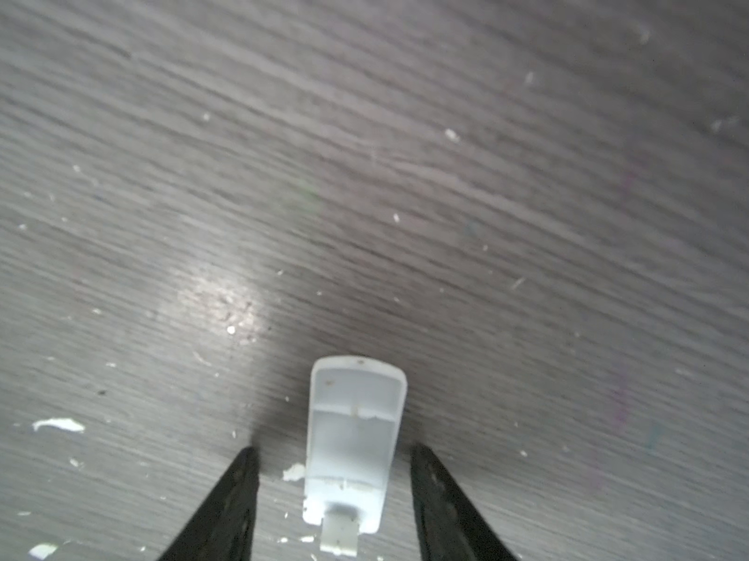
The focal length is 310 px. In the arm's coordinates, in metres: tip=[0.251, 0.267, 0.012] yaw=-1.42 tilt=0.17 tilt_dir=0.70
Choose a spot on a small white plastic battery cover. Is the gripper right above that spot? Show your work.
Small white plastic battery cover: at (353, 437)
Where the gripper would land: (333, 463)
Offset right in the picture ≈ 0.006 m
Offset up in the picture ≈ 0.012 m
Picture right, in the arm's axes = (cos(yaw), sin(yaw)) = (cos(-1.42), sin(-1.42)) = (0.150, -0.989)
Picture up, in the arm's axes = (-sin(yaw), cos(yaw)) = (0.989, 0.150)
Move = offset right × picture right + offset up × picture up = 0.006 × (0.150, -0.989) + 0.012 × (0.989, 0.150) = (0.013, -0.004) m
New position = tip + move = (0.251, 0.267) + (0.013, -0.004) = (0.264, 0.263) m
Length of the move = √(0.013² + (-0.004)²) = 0.014 m
Lined up (within 0.02 m)? 0.014 < 0.02, so yes
